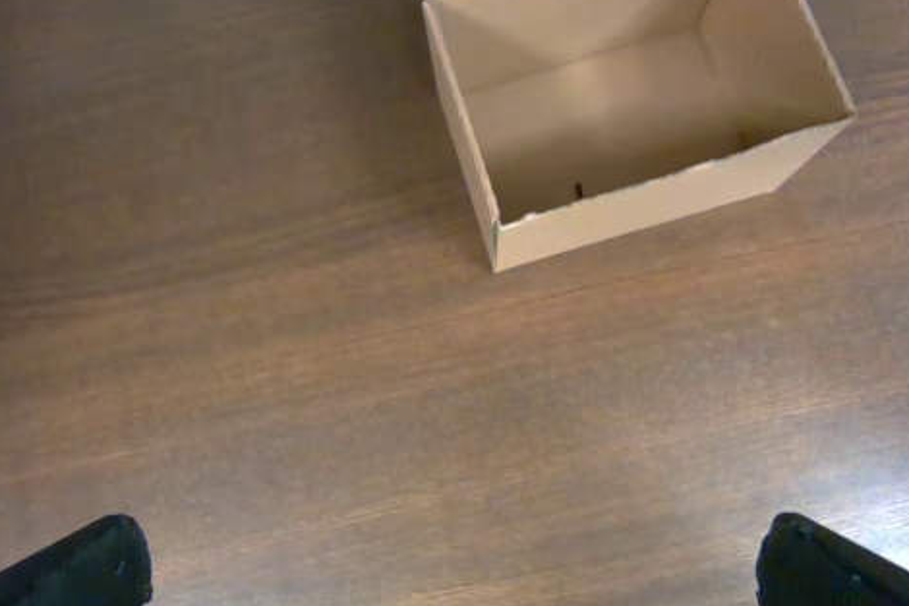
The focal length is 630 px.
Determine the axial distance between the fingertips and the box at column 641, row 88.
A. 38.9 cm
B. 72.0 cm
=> A
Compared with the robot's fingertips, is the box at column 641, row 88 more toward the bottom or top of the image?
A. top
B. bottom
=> A
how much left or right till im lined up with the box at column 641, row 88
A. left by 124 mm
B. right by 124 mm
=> B
